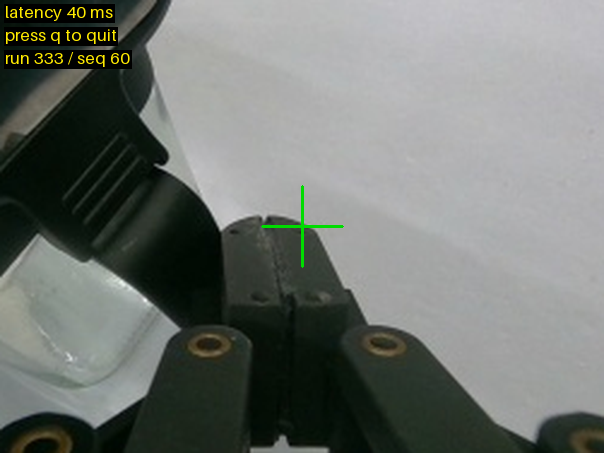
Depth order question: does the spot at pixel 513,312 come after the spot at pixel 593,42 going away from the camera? Nope
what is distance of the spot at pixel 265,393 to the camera 0.078 m
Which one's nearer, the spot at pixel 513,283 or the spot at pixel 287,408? The spot at pixel 287,408
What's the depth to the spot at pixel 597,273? 0.142 m
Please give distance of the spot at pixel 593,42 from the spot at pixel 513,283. 0.084 m
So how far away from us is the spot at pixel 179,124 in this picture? 0.183 m
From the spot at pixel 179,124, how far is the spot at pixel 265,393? 0.128 m
